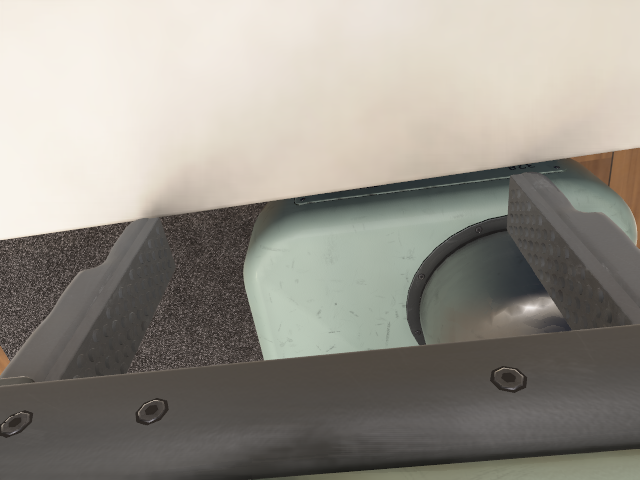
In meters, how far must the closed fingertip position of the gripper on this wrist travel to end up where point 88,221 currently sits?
0.083

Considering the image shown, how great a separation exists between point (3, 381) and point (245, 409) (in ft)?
0.187

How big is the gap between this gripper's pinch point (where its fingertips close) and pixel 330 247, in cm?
23.6

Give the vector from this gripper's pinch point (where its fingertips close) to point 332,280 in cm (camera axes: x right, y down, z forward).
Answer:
(0.6, 3.9, 25.2)

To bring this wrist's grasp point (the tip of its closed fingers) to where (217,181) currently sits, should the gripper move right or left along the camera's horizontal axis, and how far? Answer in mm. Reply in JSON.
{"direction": "left", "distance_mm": 38}

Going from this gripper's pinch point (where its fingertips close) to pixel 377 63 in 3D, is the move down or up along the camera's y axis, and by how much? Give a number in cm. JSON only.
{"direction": "up", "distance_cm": 4.5}

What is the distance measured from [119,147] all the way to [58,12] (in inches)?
1.56

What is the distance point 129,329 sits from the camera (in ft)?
0.434

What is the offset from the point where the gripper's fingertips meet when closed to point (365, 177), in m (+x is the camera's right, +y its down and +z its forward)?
(0.010, -0.015, -0.002)

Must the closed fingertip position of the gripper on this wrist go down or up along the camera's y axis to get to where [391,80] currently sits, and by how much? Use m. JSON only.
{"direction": "up", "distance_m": 0.041}

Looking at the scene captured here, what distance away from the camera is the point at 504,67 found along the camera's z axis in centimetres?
14.4

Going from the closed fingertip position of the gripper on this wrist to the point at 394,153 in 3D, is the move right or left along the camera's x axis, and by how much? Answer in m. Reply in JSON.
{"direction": "right", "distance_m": 0.019}

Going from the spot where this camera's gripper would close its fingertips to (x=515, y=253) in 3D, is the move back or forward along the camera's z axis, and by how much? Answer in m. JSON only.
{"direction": "forward", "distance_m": 0.195}

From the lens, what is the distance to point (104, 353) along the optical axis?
11.8 cm

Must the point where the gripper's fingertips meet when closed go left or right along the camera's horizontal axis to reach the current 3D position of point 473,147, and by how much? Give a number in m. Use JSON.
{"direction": "right", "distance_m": 0.043}

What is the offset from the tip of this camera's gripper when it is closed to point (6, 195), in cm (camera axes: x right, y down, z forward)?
(-10.8, -0.9, 0.2)

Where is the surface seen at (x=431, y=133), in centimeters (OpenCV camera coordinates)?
(3.4, -3.3, 15.4)

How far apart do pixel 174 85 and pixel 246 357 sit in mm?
1276

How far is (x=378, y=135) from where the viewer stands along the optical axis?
15.5cm

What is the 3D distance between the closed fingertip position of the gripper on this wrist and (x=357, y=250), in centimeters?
23.9
